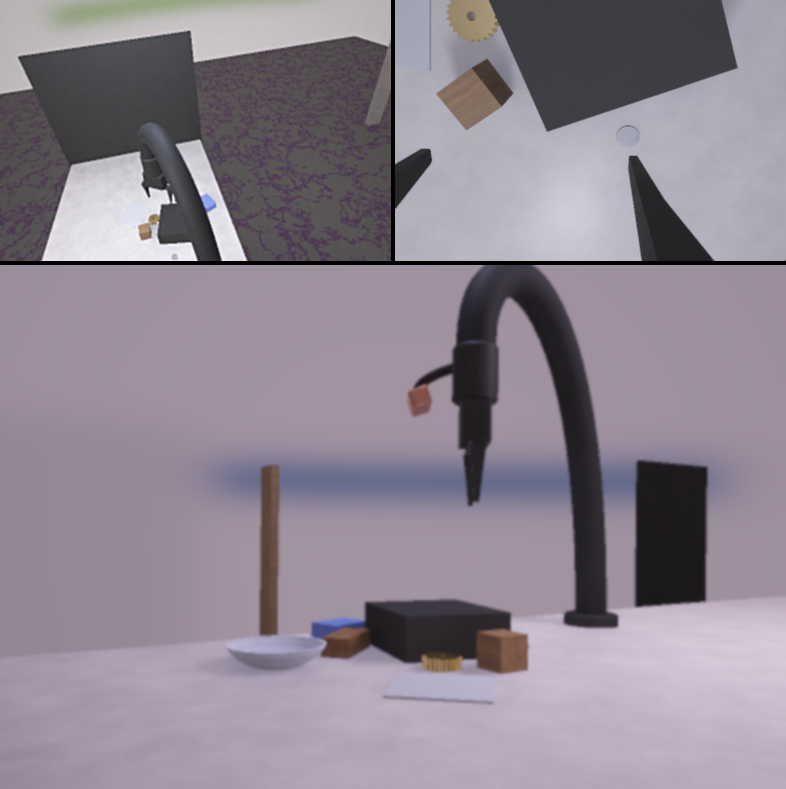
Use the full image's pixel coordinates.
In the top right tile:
Depth-wise, along the approach, the coin lies in front of the fingers by 18.8cm.
In the pointing direction, the distance still to close between the jaws and the gear is 18.0cm.
The forward offset of the cube at 475,94 from the gripper's fingertips along the gripper's pointing direction is 15.2cm.
The planar move that aligns the end effector with the gear is 8.7cm to the left and 4.2cm up.
The arm's lateral step to align the jaws with the coin is 6.1cm to the right.
To reach the cube at 475,94, the hand has to go left.
